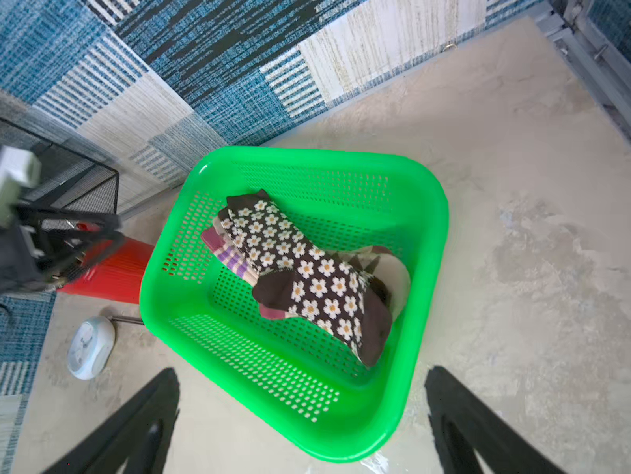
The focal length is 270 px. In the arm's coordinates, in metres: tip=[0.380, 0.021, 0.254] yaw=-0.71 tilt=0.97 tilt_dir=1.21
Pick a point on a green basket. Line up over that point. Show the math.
Green basket: pixel (358, 200)
Going straight down, the gripper lands at: (385, 376)
Error right in the picture ≈ -0.022 m
Error up in the picture ≈ 0.191 m
Picture right, in the arm's axes = (cos(yaw), sin(yaw)) = (cos(-0.71), sin(-0.71)) = (0.758, -0.652)
Picture up, in the arm's axes = (-sin(yaw), cos(yaw)) = (0.652, 0.758)
Move = error right · picture right + error up · picture up = -0.022 · (0.758, -0.652) + 0.191 · (0.652, 0.758) = (0.108, 0.159) m
Target = tip + move = (0.380, 0.021) + (0.108, 0.159) = (0.488, 0.180) m
Length of the move = √(0.108² + 0.159²) = 0.192 m
Lined up before moving (within 0.02 m)? 0.192 ≥ 0.02, so no
